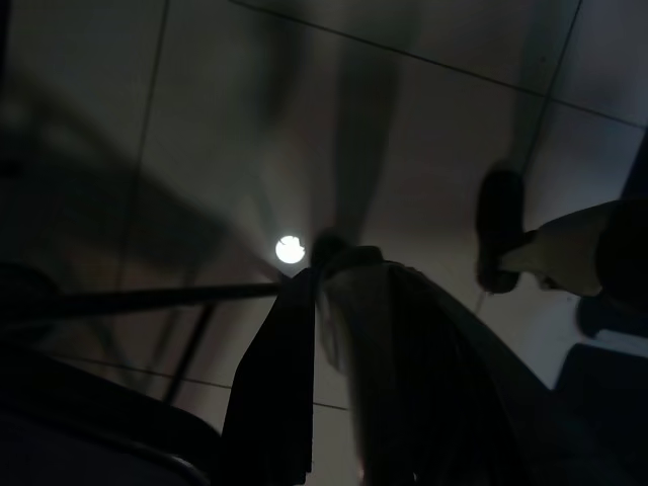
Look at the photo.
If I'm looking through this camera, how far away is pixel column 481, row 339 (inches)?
3 in

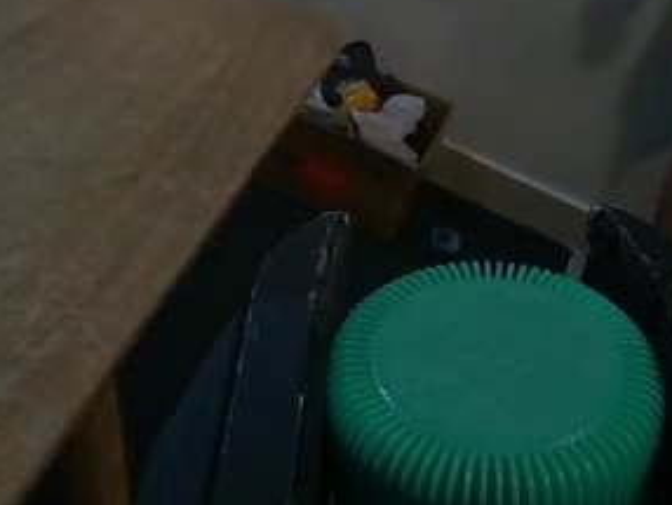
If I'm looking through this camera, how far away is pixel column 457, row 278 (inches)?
3 in

